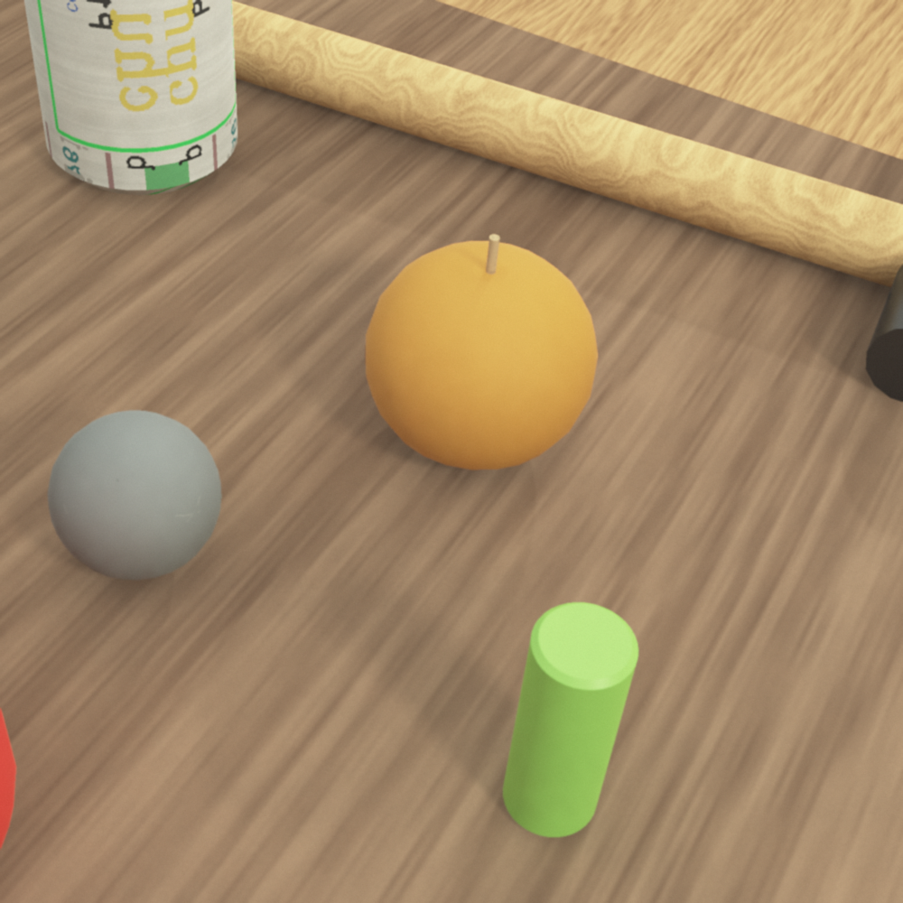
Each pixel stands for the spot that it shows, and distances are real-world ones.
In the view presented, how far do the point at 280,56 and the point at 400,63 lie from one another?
42mm

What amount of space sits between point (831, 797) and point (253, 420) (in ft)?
0.577

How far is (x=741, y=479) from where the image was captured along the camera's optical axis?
376 mm

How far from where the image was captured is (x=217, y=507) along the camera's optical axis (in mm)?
327

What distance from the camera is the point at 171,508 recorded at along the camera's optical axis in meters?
0.314

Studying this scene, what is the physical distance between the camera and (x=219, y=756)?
30.5cm

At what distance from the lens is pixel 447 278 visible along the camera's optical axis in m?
0.341

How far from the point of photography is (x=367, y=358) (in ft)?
1.162

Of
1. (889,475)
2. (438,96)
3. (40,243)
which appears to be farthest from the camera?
(438,96)

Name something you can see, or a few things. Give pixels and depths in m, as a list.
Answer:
- cylinder [568, 717]: 0.264 m

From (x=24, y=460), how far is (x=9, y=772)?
11.9cm

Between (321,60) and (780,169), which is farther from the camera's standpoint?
(321,60)

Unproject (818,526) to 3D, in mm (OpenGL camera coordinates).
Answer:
(96, -20, -366)

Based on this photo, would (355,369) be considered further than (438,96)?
No

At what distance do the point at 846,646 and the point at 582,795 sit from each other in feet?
0.295

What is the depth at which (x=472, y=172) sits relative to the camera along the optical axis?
0.469m

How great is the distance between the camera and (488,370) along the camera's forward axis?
0.333m

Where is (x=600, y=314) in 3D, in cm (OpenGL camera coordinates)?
(4.5, 4.1, -42.1)
